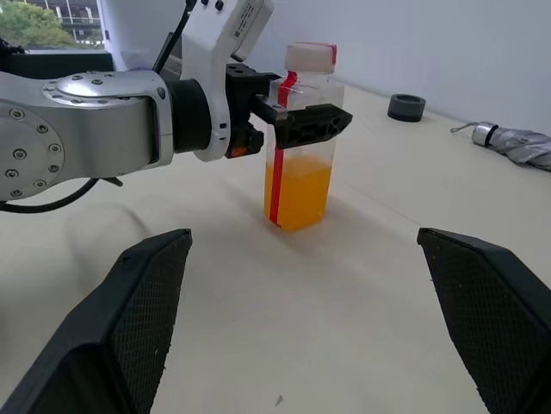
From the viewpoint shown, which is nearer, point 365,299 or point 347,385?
point 347,385

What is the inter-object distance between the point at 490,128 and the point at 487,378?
0.574m

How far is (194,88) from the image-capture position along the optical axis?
0.236m

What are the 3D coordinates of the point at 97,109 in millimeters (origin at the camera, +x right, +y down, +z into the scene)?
(-102, -57, 195)

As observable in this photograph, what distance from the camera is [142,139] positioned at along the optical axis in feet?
0.726

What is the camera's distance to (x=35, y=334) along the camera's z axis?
224mm

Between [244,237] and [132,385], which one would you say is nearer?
[132,385]

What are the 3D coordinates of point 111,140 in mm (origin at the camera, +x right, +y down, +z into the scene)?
(-99, -41, 208)

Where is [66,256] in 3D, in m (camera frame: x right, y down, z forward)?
(-0.176, 0.042, 0.286)

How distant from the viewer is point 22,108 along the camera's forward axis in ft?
0.587

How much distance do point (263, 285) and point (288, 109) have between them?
13.7 cm

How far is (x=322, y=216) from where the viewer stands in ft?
1.160

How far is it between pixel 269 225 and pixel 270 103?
0.130 metres

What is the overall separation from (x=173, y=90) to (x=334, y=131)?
0.135 m

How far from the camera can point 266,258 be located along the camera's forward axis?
11.79 inches

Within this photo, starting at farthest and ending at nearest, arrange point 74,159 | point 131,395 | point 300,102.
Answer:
point 300,102 → point 74,159 → point 131,395

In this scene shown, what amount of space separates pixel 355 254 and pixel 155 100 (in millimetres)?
208

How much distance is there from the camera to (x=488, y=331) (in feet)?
0.235

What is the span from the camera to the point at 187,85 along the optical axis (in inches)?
9.28

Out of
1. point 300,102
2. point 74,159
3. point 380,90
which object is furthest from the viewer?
point 380,90

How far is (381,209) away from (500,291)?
1.042 ft

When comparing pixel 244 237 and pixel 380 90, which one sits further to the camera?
pixel 380 90

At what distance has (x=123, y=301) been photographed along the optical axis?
6.3 centimetres
